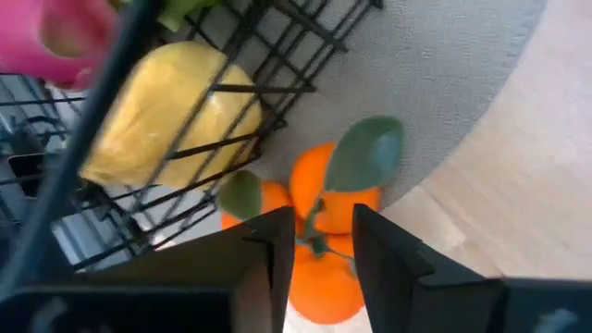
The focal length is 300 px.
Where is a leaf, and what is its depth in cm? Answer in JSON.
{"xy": [366, 153], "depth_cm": 12.8}
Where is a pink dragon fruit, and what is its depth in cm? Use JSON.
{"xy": [58, 32], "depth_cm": 14.6}
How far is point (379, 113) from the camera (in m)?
0.15
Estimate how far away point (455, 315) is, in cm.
4.8
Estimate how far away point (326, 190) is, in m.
0.13
